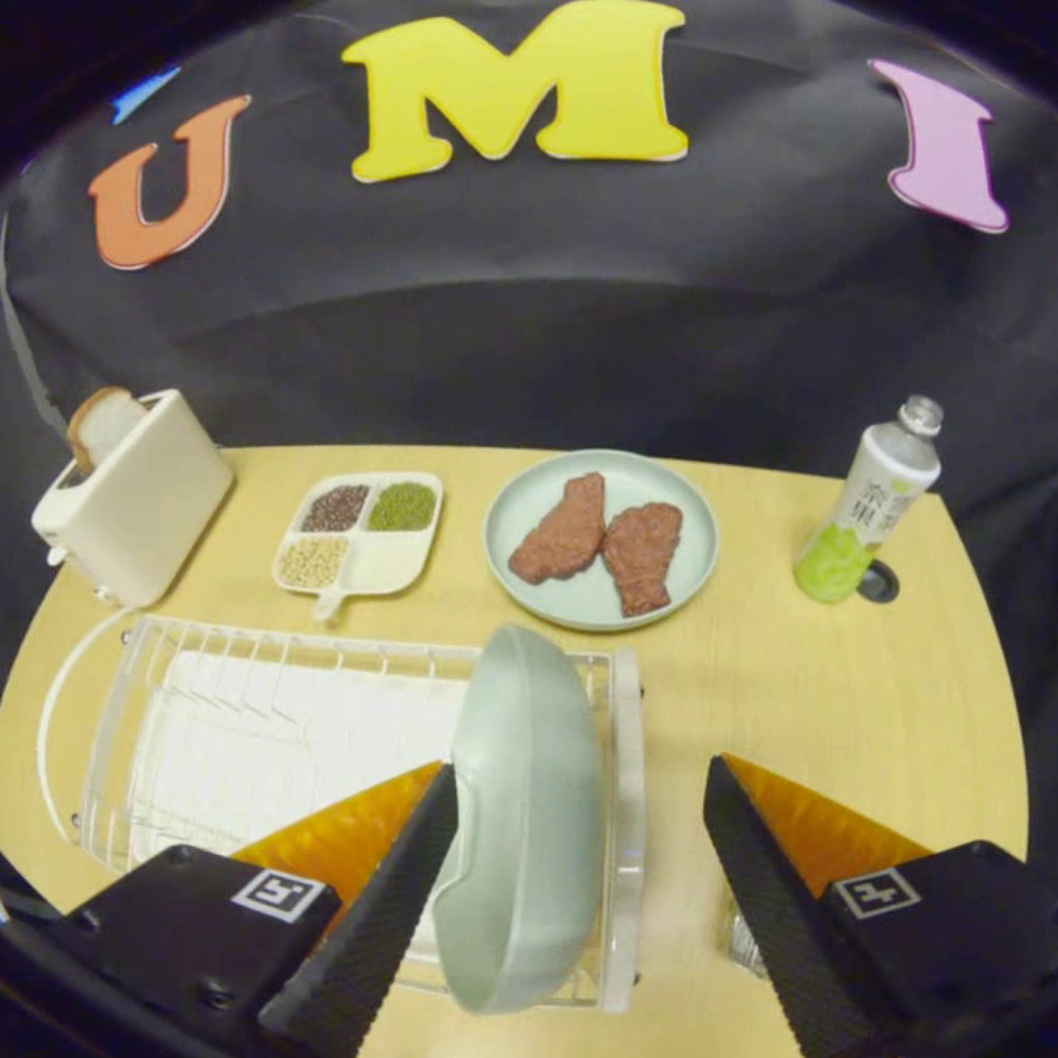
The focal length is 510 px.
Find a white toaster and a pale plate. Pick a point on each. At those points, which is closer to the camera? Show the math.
White toaster: pixel (164, 489), depth ~ 37.4 cm
Pale plate: pixel (574, 599), depth ~ 42.7 cm
Compare the depths: 37.4 < 42.7
Closer: white toaster
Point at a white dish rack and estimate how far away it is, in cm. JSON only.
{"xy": [261, 721], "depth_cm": 32.7}
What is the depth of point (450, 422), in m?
0.619
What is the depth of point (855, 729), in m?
0.336
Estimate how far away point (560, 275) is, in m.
0.447
